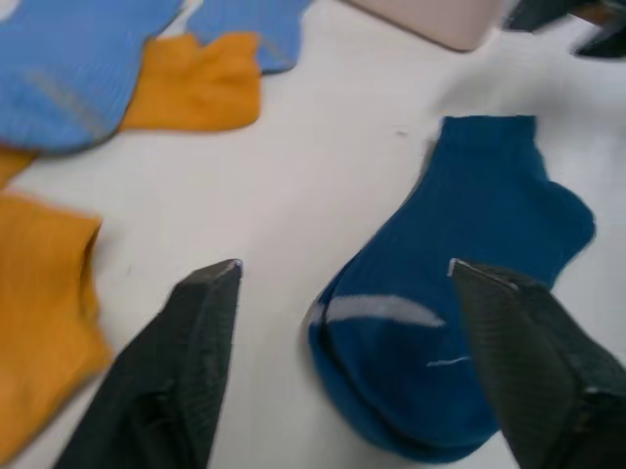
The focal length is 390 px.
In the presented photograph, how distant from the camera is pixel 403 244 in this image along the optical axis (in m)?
0.173

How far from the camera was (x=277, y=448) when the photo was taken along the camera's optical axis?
11.5cm

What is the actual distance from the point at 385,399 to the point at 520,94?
0.297m

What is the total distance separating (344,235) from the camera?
0.175 m

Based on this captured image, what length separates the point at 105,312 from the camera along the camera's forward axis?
0.131 m

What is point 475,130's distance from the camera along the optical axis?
235 mm

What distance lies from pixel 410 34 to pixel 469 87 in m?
0.093

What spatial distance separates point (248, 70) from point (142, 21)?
0.089m

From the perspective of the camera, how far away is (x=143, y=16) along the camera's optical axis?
0.847ft

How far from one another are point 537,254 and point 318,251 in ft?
0.358

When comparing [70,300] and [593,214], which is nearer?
[70,300]

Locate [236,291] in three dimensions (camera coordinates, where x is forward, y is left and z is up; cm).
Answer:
(9.0, 1.8, -1.3)

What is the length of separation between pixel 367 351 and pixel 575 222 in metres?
0.149

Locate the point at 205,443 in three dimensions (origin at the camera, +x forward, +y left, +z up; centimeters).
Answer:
(6.4, 1.8, -3.5)

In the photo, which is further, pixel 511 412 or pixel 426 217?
pixel 426 217

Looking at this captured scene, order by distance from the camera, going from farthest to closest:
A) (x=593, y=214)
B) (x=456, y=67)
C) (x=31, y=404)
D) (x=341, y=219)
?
(x=456, y=67) → (x=593, y=214) → (x=341, y=219) → (x=31, y=404)

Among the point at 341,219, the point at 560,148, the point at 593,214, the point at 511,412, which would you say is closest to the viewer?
the point at 511,412

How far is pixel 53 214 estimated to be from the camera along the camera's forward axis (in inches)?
4.94

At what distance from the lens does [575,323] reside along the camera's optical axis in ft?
0.205

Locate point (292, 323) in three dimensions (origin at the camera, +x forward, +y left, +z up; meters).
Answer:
(0.142, 0.008, -0.033)

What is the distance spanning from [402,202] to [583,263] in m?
0.098

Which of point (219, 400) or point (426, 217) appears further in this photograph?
point (426, 217)

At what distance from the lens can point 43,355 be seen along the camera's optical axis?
10.7 centimetres
